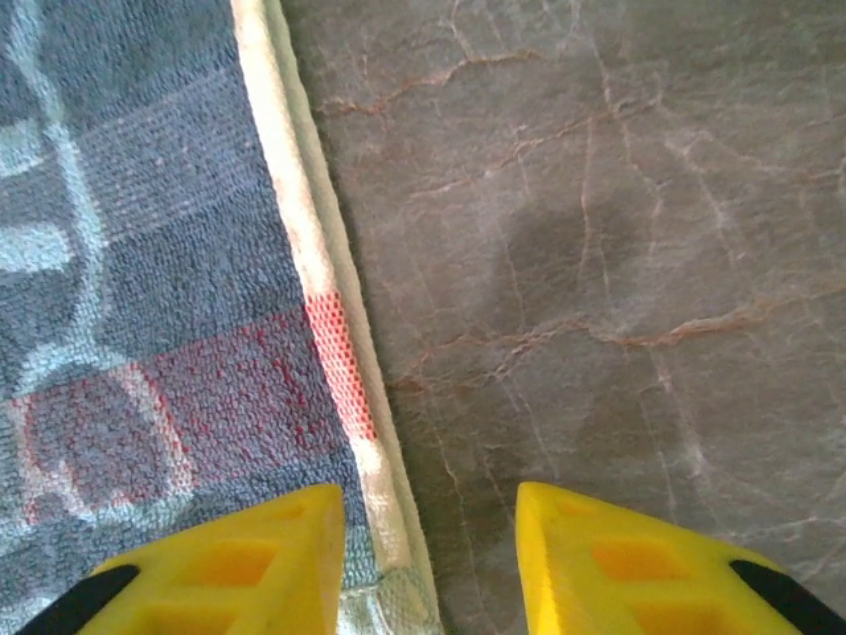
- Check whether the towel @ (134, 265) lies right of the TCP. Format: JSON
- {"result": false}
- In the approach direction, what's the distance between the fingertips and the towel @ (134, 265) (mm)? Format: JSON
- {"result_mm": 32}
